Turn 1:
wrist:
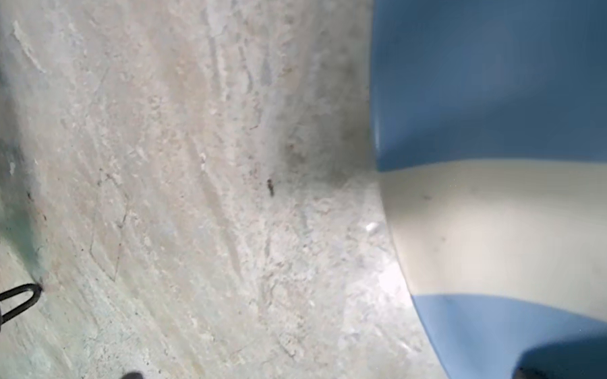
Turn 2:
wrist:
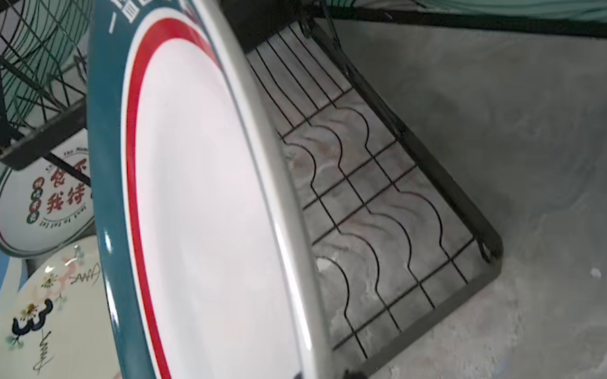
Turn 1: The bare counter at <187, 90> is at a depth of 132 millimetres.
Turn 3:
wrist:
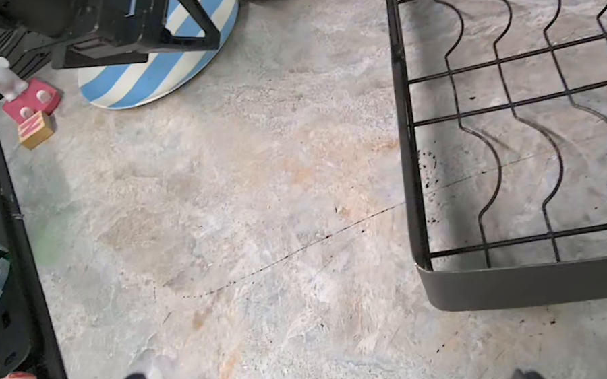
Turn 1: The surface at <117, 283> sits 209 millimetres from the camera.
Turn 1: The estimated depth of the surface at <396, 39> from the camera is 84 millimetres.
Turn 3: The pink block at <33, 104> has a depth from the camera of 524 millimetres.
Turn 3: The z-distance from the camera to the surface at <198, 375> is 312 millimetres.
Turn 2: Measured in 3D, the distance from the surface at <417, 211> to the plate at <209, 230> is 319 millimetres.
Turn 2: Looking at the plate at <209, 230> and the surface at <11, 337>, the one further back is the surface at <11, 337>.
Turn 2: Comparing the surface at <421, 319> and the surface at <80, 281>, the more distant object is the surface at <80, 281>.
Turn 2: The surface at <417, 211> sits 448 millimetres from the camera.
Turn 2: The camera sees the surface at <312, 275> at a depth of 79 millimetres.
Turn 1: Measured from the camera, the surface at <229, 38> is 115 millimetres away.
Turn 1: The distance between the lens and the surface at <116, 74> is 151 millimetres.
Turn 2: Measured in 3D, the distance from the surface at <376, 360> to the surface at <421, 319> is 52 millimetres.
